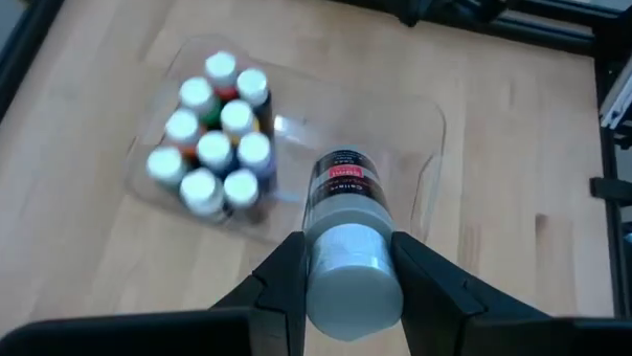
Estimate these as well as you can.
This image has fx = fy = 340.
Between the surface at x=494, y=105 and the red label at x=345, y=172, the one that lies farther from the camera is the surface at x=494, y=105.
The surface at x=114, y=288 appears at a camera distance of 34 cm.
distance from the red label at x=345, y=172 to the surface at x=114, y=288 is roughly 32 cm
